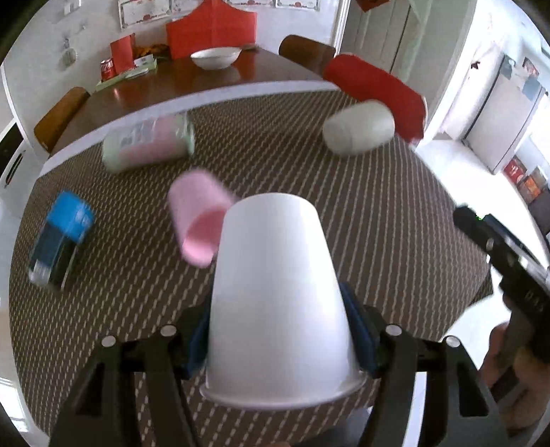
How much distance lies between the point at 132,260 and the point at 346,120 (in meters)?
0.324

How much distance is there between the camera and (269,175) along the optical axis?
10.92 inches

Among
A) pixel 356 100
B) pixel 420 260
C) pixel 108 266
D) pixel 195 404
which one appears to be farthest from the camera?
pixel 356 100

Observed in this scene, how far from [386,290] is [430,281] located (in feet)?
0.239

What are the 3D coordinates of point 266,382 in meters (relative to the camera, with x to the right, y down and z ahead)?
(-0.003, 0.052, 0.058)

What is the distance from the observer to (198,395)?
0.135 metres

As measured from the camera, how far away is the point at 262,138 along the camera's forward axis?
323 mm

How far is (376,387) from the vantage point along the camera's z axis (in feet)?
0.482

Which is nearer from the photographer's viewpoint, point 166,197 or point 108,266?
point 108,266

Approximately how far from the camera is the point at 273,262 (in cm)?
8.6

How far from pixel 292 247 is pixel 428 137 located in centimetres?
225.5

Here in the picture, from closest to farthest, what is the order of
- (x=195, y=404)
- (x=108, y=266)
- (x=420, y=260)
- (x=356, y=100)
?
(x=195, y=404) < (x=108, y=266) < (x=420, y=260) < (x=356, y=100)

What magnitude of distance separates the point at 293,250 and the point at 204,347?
5.6 centimetres

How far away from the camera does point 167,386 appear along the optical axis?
0.044 meters

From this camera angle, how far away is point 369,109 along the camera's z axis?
272 mm

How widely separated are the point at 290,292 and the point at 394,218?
0.234 m

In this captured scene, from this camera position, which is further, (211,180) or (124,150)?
(124,150)

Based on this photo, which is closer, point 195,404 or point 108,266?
point 195,404

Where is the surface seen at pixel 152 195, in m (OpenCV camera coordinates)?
(-0.159, -0.037, 0.247)

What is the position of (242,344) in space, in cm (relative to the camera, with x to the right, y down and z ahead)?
(-1.2, 4.3, 6.8)

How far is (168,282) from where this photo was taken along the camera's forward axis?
0.190m

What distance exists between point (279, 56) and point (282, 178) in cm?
73.4

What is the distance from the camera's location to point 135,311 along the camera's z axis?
0.169 m
